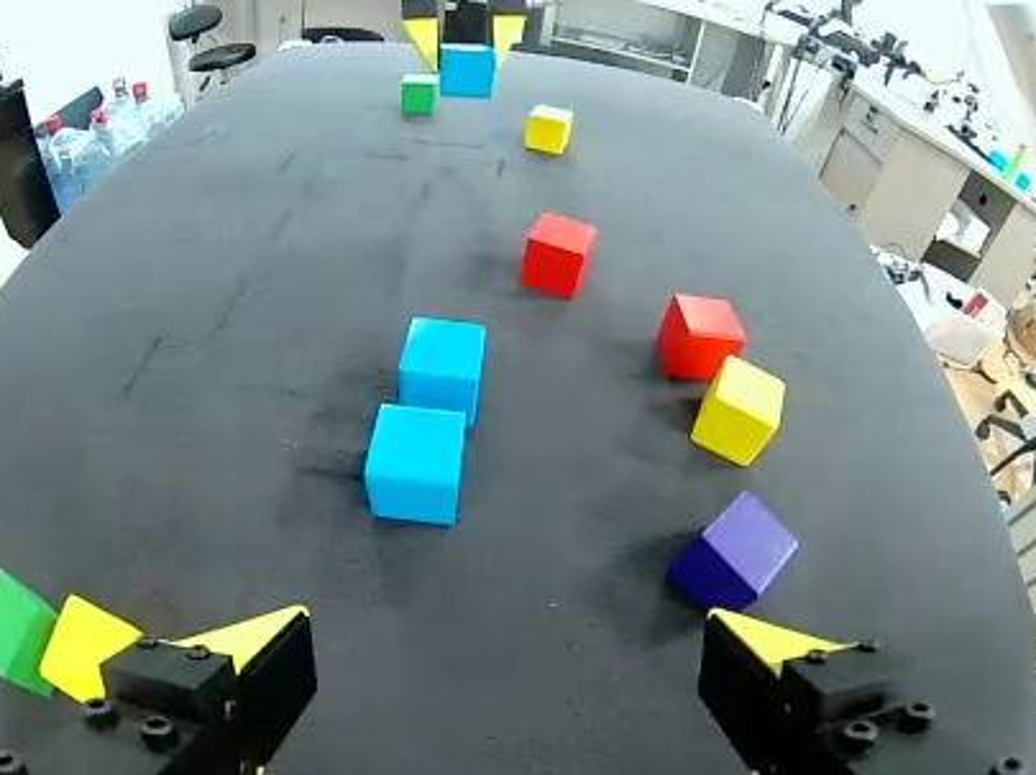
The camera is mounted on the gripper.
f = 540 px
Query: If the blue cube at (415, 454) and the purple cube at (740, 556) were both pushed rightward across the camera's view, which of the blue cube at (415, 454) or the purple cube at (740, 556) would be in the lead?
Result: The purple cube.
Query: With the camera looking straight north, which compass direction, east or west, leads from the blue cube at (415, 454) toward the red cube at (699, 333)?
Result: East.
